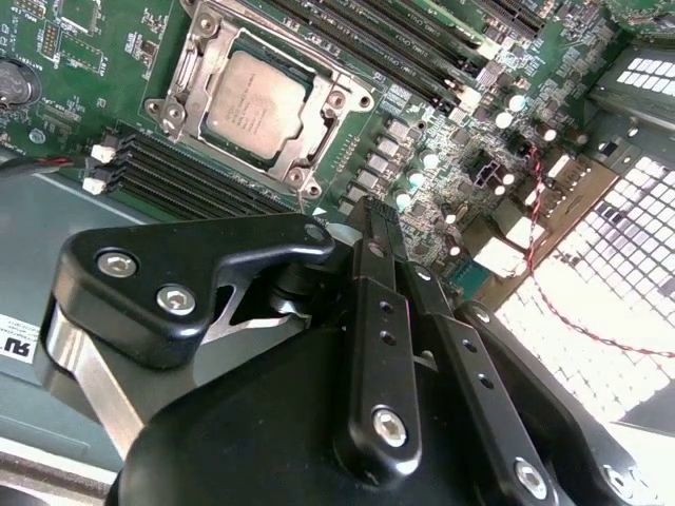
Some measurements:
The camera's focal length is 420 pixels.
Query: Tell me how far it is between the cpu near 250,100 and point 394,130.
Result: 7.4 cm
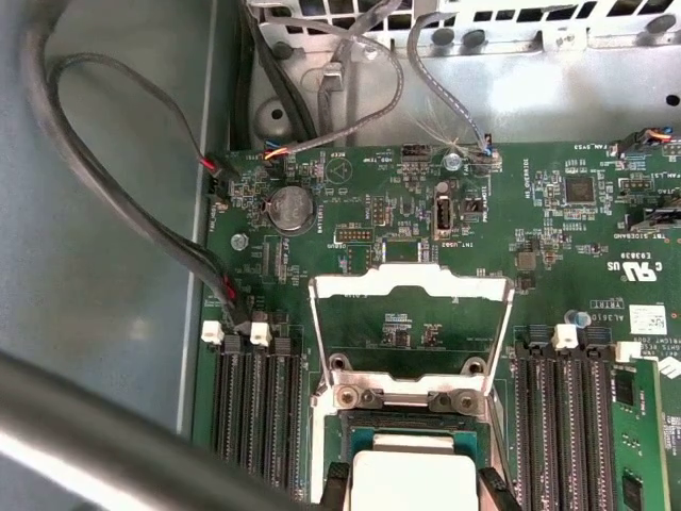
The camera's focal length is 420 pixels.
Query: Tell me how far it is between the green motherboard near 372,203 and point 563,428.
Result: 11.7 cm
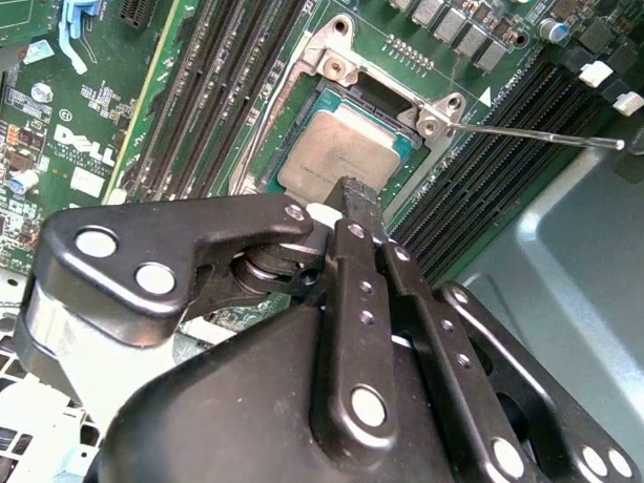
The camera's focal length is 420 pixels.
Query: Tell me how far it is between point 217,212 and point 213,65.
Result: 9.0 cm
